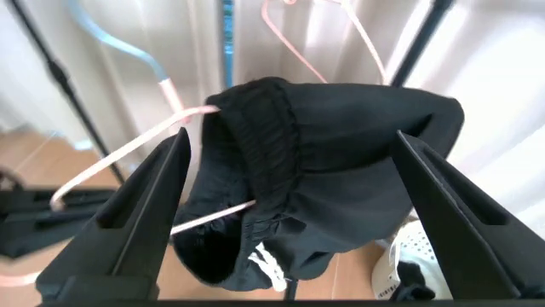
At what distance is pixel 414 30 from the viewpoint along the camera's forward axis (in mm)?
527

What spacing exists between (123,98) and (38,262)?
789 mm

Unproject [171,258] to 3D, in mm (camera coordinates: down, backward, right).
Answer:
(454, -1178, -426)

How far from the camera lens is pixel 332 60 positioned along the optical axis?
655 mm

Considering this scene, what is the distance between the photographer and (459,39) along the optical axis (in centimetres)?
56.5

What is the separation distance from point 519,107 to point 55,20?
1.240 m

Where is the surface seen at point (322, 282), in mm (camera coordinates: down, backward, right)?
(569, -1203, 228)

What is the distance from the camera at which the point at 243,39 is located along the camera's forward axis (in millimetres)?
658

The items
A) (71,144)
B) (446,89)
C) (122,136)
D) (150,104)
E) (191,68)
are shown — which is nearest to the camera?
(446,89)

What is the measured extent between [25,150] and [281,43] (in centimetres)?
155.6

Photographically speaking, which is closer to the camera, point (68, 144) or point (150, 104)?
point (150, 104)

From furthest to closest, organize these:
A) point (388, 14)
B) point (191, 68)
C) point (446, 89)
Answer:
1. point (191, 68)
2. point (446, 89)
3. point (388, 14)

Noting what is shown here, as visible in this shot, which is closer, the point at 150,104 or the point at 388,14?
the point at 388,14

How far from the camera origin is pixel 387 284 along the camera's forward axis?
0.997 metres

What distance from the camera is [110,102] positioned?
1.001 metres

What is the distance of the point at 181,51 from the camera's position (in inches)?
28.66

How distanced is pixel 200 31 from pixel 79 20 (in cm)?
39.4

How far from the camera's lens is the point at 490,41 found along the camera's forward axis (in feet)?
1.757

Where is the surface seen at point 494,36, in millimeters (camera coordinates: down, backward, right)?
(-227, -526, 435)

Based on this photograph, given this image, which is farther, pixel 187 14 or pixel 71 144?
pixel 71 144

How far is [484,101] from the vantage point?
610 millimetres

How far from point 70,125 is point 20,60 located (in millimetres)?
384

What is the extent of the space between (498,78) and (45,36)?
124.4cm
